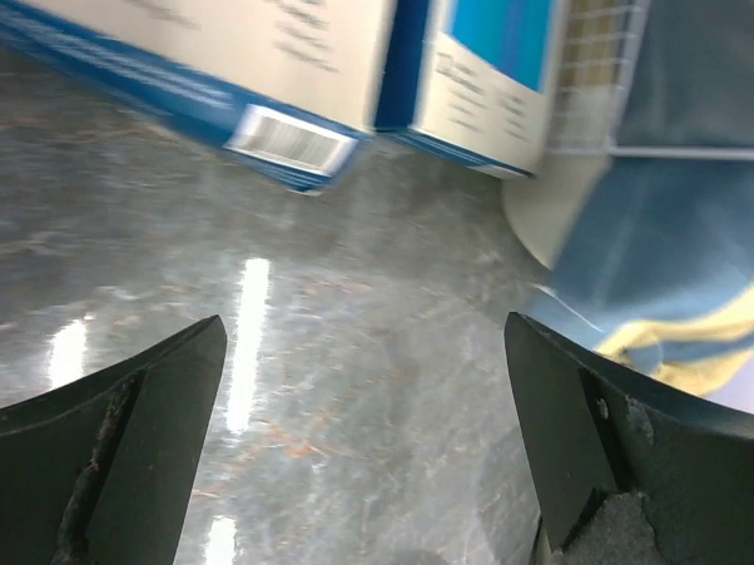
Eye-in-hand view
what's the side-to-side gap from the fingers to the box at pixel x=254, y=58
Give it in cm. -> left 2.9 centimeters
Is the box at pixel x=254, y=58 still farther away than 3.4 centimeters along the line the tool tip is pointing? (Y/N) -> Y
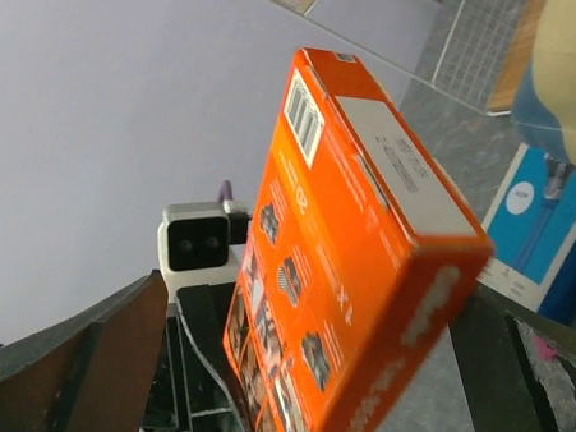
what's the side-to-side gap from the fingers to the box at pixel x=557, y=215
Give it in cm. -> right 18.6 centimeters
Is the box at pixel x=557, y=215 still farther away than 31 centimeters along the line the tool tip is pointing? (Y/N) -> N
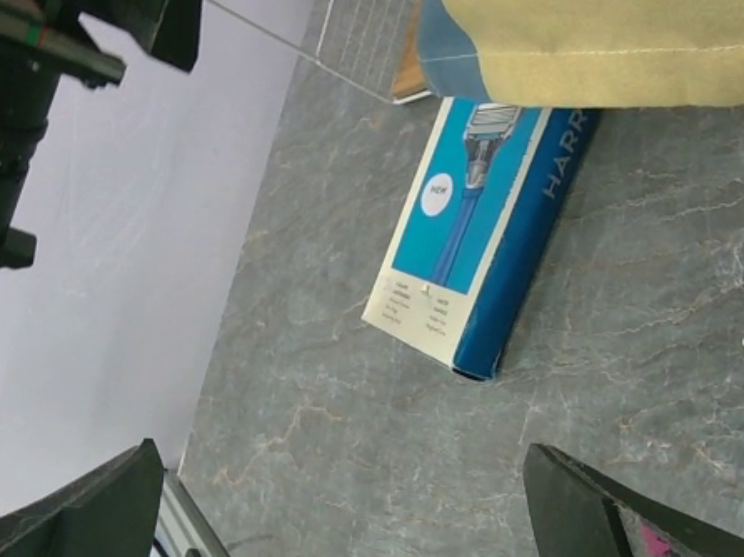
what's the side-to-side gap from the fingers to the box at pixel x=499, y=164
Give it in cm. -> right 8.9 centimeters
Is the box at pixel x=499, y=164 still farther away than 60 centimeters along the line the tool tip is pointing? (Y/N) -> N
